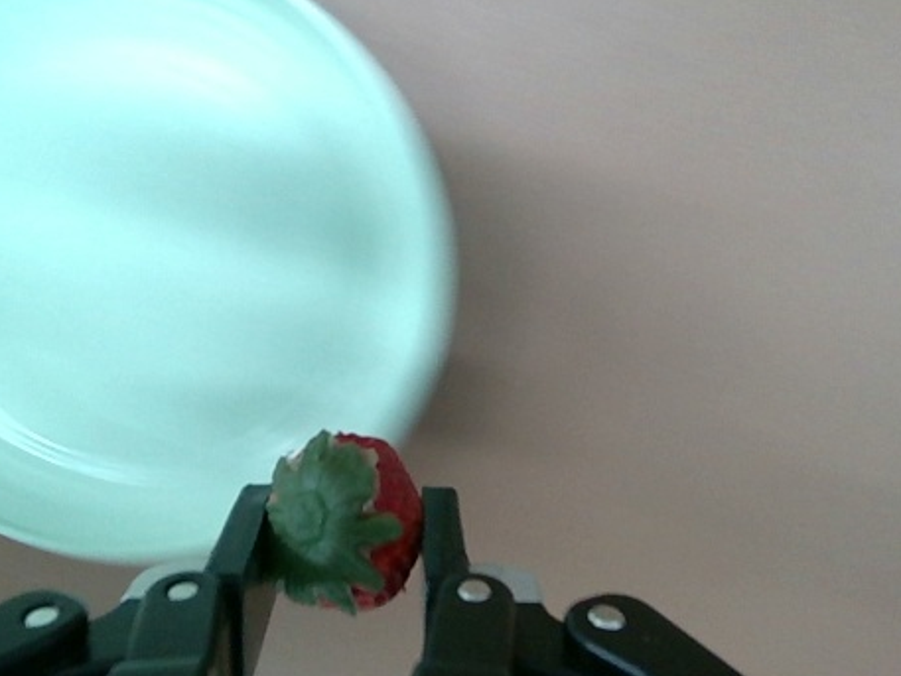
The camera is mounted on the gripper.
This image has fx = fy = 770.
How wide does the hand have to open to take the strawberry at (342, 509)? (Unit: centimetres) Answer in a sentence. The strawberry at (342, 509) has a width of 2.8 centimetres.
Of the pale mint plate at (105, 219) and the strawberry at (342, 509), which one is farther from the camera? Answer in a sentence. Of the strawberry at (342, 509) and the pale mint plate at (105, 219), the more remote from the camera is the pale mint plate.
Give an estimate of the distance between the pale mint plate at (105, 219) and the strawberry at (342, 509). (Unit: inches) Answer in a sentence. As the crow flies, the pale mint plate at (105, 219) to the strawberry at (342, 509) is 5.6 inches.
